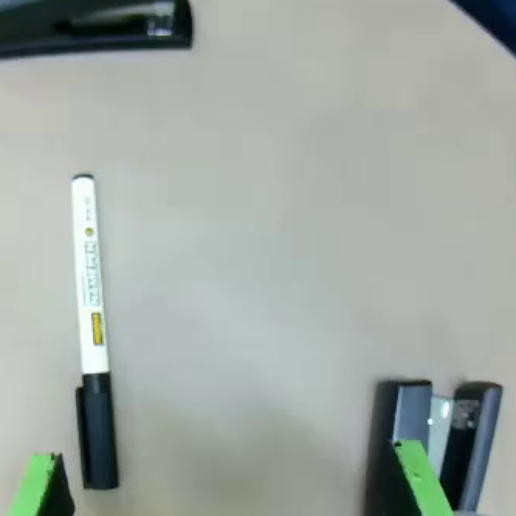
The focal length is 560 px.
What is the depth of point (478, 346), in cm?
26.1
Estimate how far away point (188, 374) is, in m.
0.245
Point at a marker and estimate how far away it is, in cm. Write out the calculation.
Location: (93, 399)
Edge pixels: (77, 177), (101, 489)
Apparent size = sqrt((101 - 77)**2 + (489 - 177)**2) = 313 px
True size ~ 13.6 cm
Distance = focal length * true size / apparent size = 560 * 13.6 / 313 = 24.3 cm
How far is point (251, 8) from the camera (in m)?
0.266
